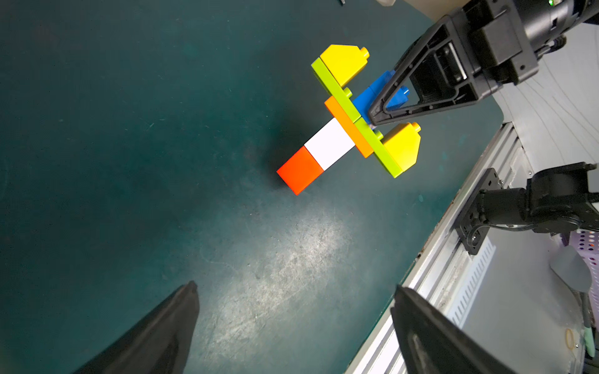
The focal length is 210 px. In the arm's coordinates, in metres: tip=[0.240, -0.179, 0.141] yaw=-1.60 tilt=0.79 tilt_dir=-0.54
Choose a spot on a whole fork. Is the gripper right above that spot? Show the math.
Whole fork: pixel (331, 142)
Spot straight below the gripper: (239, 260)
Error right in the image: about 0.068 m
Error up in the image: about 0.105 m
Image right, in the arm's axes = (cos(yaw), sin(yaw)) = (cos(-1.60), sin(-1.60)) = (-0.029, -1.000)
Image up, in the arm's axes = (-sin(yaw), cos(yaw)) = (1.000, -0.029)
Move = error right * image right + error up * image up = 0.068 * (-0.029, -1.000) + 0.105 * (1.000, -0.029) = (0.103, -0.071) m
Target = tip + move = (0.240, -0.179) + (0.103, -0.071) = (0.343, -0.250) m
Length of the move = sqrt(0.103^2 + (-0.071)^2) = 0.125 m
Lined up (within 0.02 m)? 0.125 >= 0.02, so no
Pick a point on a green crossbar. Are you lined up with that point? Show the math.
Green crossbar: pixel (335, 87)
Spot straight below the gripper: (239, 260)
Error right in the image: about 0.057 m
Error up in the image: about 0.141 m
Image right, in the arm's axes = (cos(yaw), sin(yaw)) = (cos(-1.60), sin(-1.60)) = (-0.029, -1.000)
Image up, in the arm's axes = (-sin(yaw), cos(yaw)) = (1.000, -0.029)
Move = error right * image right + error up * image up = 0.057 * (-0.029, -1.000) + 0.141 * (1.000, -0.029) = (0.139, -0.061) m
Target = tip + move = (0.240, -0.179) + (0.139, -0.061) = (0.379, -0.240) m
Length of the move = sqrt(0.139^2 + (-0.061)^2) = 0.152 m
Lined up (within 0.02 m)? 0.152 >= 0.02, so no
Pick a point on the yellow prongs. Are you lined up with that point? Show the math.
Yellow prongs: pixel (344, 63)
Spot straight below the gripper: (239, 260)
Error right in the image: about 0.060 m
Error up in the image: about 0.159 m
Image right, in the arm's axes = (cos(yaw), sin(yaw)) = (cos(-1.60), sin(-1.60)) = (-0.029, -1.000)
Image up, in the arm's axes = (-sin(yaw), cos(yaw)) = (1.000, -0.029)
Move = error right * image right + error up * image up = 0.060 * (-0.029, -1.000) + 0.159 * (1.000, -0.029) = (0.157, -0.065) m
Target = tip + move = (0.240, -0.179) + (0.157, -0.065) = (0.397, -0.244) m
Length of the move = sqrt(0.157^2 + (-0.065)^2) = 0.170 m
Lined up (within 0.02 m)? 0.170 >= 0.02, so no
